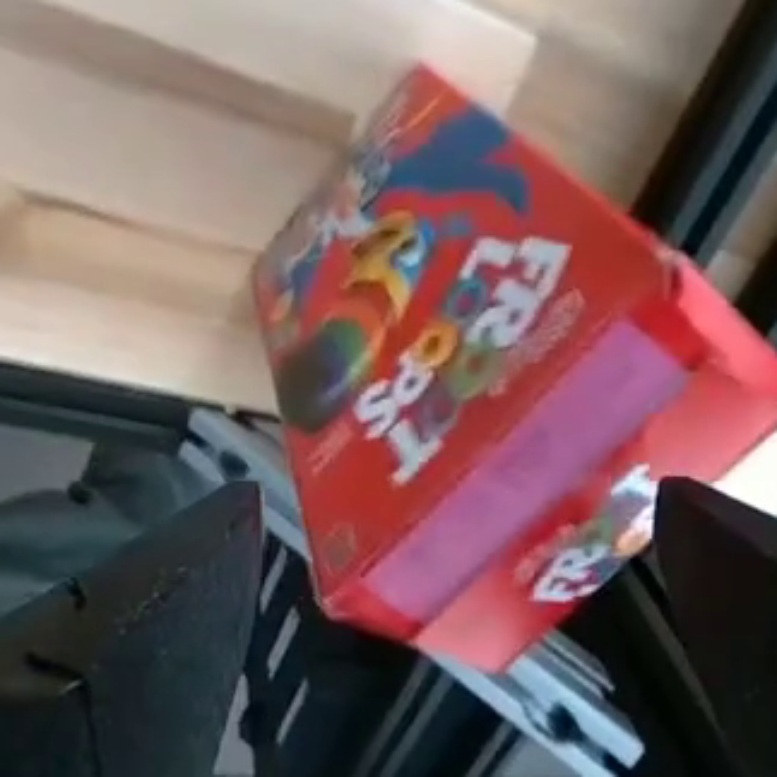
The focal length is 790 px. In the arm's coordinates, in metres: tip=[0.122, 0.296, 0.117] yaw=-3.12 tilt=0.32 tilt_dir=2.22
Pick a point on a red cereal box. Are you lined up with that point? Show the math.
Red cereal box: at (503, 376)
Spot straight below the gripper: (470, 508)
Offset right in the image ~ 0.004 m
Offset up in the image ~ 0.019 m
Image right, in the arm's axes = (cos(yaw), sin(yaw)) = (cos(-3.12), sin(-3.12)) = (-1.000, -0.022)
Image up, in the arm's axes = (-sin(yaw), cos(yaw)) = (0.022, -1.000)
Move = offset right * image right + offset up * image up = 0.004 * (-1.000, -0.022) + 0.019 * (0.022, -1.000) = (-0.004, -0.019) m
Goal = tip + move = (0.122, 0.296) + (-0.004, -0.019) = (0.118, 0.277) m
Length of the move = sqrt((-0.004)**2 + (-0.019)**2) = 0.019 m
Lined up (within 0.02 m)? 0.019 < 0.02, so yes
